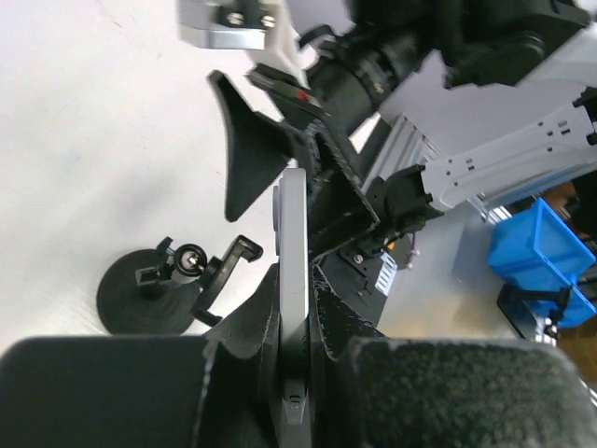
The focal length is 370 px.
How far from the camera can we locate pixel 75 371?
32 millimetres

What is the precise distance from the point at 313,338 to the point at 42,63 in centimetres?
53.9

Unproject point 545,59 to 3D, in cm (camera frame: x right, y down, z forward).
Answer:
(16.4, -11.4, 24.3)

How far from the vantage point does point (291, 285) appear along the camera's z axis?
0.101m

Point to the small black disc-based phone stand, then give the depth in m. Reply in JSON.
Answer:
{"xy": [140, 301], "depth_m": 0.409}

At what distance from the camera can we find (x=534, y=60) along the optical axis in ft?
0.769

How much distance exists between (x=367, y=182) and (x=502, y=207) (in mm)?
421

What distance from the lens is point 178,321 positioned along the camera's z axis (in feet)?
1.392

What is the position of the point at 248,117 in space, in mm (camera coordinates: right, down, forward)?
(-41, -89, 287)

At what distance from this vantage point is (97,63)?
1.581ft

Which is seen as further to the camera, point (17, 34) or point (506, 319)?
point (506, 319)

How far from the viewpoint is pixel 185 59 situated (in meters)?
0.557

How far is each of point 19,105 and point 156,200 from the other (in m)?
0.183

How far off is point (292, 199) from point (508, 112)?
29.35 inches

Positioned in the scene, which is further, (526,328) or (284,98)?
(526,328)

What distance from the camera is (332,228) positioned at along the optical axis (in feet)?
0.826

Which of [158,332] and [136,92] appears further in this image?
[136,92]

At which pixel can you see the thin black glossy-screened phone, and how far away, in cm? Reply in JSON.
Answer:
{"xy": [292, 224], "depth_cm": 11.2}

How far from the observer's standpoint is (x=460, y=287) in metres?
0.719
